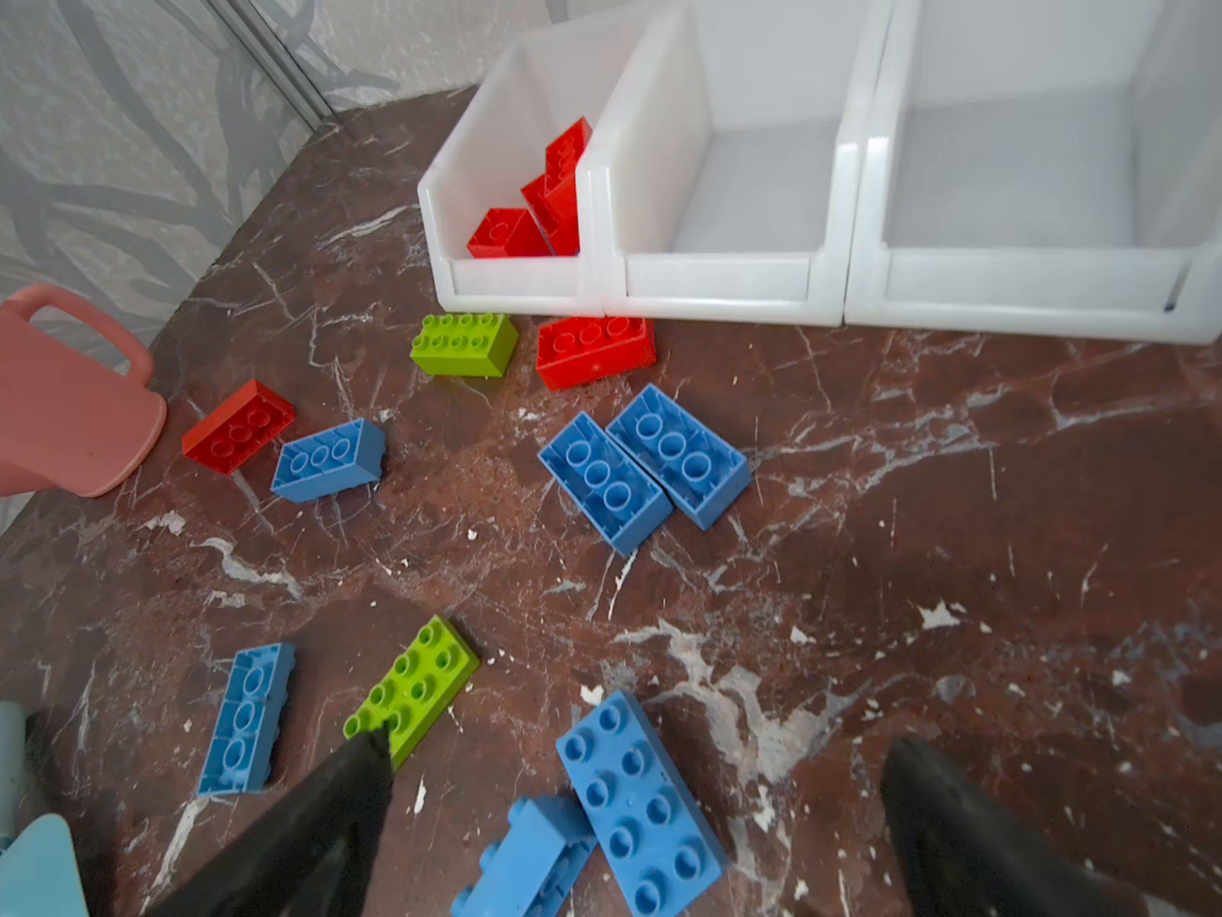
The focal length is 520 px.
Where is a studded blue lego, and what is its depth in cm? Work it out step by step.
Location: (665, 854)
Edge pixels: (595, 832), (683, 782)
Size in pixels = sqrt((683 - 595)^2 + (832 - 782)^2) = 101 px
True size ≈ 3.5 cm
Distance from the camera = focal length * true size / size in pixels = 520 * 3.5 / 101 = 18.0 cm
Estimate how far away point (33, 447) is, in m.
0.377
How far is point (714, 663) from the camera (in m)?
0.210
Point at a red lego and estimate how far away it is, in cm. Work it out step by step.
Location: (247, 422)
Edge pixels: (197, 462), (278, 395)
Size in pixels = sqrt((278 - 197)^2 + (462 - 395)^2) = 105 px
True size ≈ 7.0 cm
Distance from the camera = focal length * true size / size in pixels = 520 * 7.0 / 105 = 34.7 cm
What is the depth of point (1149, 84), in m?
0.238
